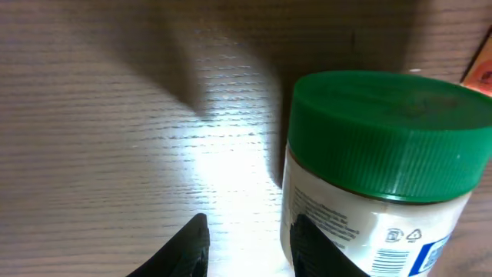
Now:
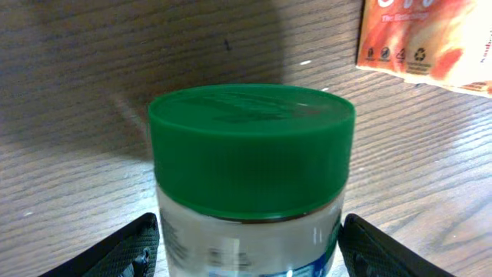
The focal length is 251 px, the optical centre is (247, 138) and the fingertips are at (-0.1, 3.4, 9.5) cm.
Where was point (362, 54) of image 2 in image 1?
[474, 74]
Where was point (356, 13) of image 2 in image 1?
[481, 33]
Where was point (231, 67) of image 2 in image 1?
[349, 59]
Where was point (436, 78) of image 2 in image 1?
out of view
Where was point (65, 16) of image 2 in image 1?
out of view
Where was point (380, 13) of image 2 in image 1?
out of view
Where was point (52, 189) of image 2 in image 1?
[160, 130]
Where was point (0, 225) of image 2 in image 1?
[111, 150]
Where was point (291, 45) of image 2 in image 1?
[410, 50]
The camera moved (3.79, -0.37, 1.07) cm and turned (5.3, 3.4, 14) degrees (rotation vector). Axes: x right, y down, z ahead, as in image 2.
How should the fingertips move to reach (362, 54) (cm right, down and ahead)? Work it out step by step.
In image 1: (474, 74)
Lens distortion: small
Corrected for the turn = (474, 74) rotated by (-5.3, -3.4, -14) degrees = (425, 53)
Parallax in x = 425 - 362 = 63 px
Pixels from centre = 425 - 247 = 178 px
Depth = (focal length * move right - pixels from centre * move ahead) / parallax = (251 * 3.79 - 178 * 1.07) / 63 = (951.29 - 190.46) / 63 = 760.83 / 63 = 12.1 cm
Right of the camera = (x - centre x) * depth / focal length = (362 - 247) * 12.1 / 251 = 5.5 cm
Down from the camera = (y - centre y) * depth / focal length = (54 - 138) * 12.1 / 251 = -4.0 cm
Offset = (right, down, depth) - fingertips = (5.5, -4.0, 12.1) - (-0.1, 3.4, 9.5) = (5.6, -7.4, 2.6) cm
Would the fingertips close on that exact spot? no
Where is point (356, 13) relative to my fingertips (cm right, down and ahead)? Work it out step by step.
In image 1: (481, 33)
Lens distortion: small
Corrected for the turn = (481, 33) rotated by (-5.3, -3.4, -14) degrees = (420, 17)
Parallax in x = 420 - 356 = 64 px
Pixels from centre = 420 - 247 = 173 px
Depth = (focal length * move right - pixels from centre * move ahead) / parallax = (251 * 3.79 - 173 * 1.07) / 64 = (951.29 - 185.11) / 64 = 766.18 / 64 = 12.0 cm
Right of the camera ≈ 5.3 cm
Down from the camera ≈ -6.1 cm
Offset = (right, down, depth) - fingertips = (5.3, -6.1, 12.0) - (-0.1, 3.4, 9.5) = (5.4, -9.5, 2.5) cm
Would the fingertips close on that exact spot? no
